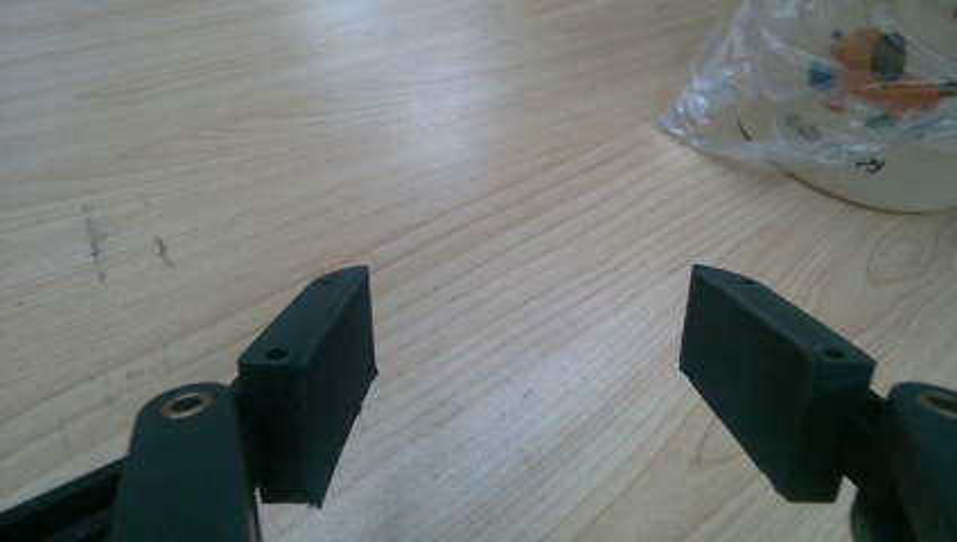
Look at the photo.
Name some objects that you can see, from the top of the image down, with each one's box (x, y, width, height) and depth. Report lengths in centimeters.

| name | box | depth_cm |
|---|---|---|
| clear plastic bag | [661, 0, 296, 174] | 22.7 |
| white bowl | [736, 0, 221, 212] | 21.6 |

